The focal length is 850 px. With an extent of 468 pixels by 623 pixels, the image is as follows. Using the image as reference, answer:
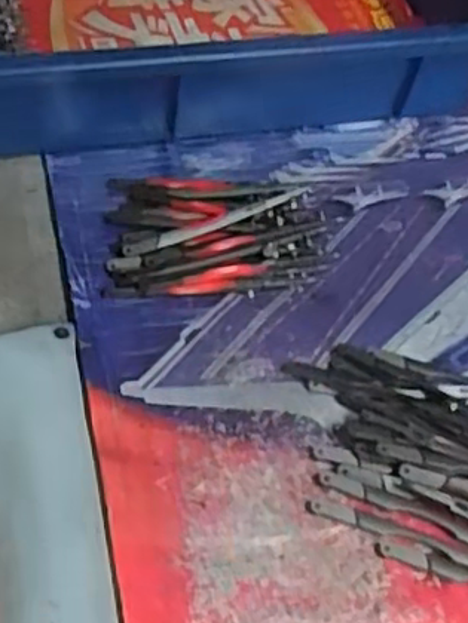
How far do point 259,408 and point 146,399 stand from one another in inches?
2.06

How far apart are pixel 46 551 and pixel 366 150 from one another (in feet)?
1.031

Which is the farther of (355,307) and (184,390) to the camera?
(355,307)

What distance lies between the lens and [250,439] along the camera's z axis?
0.390m

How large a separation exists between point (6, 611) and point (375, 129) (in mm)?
361

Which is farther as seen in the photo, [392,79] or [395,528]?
[392,79]

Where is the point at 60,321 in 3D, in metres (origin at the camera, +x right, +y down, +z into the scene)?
(-0.085, 0.005, 0.414)

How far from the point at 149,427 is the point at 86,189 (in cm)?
15.7

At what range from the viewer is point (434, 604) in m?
0.356

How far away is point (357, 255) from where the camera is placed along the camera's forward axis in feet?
1.553

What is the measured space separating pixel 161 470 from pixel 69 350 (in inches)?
2.85

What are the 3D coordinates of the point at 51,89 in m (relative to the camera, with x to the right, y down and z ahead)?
(-0.099, -0.121, 0.446)

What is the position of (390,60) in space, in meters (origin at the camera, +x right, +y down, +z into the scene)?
(0.091, -0.147, 0.492)

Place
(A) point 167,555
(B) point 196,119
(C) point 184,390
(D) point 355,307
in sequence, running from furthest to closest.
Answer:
(B) point 196,119
(D) point 355,307
(C) point 184,390
(A) point 167,555

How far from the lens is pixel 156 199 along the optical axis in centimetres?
47.2

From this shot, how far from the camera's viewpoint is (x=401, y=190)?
512 mm

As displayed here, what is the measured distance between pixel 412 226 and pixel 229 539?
221mm

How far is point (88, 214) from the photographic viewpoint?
0.463m

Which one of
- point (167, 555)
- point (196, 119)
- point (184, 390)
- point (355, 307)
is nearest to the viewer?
point (167, 555)

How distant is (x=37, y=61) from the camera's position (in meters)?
0.427

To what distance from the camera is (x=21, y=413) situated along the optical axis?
37.4 centimetres

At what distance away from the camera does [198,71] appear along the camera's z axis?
455 millimetres

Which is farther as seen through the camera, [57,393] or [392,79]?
[392,79]
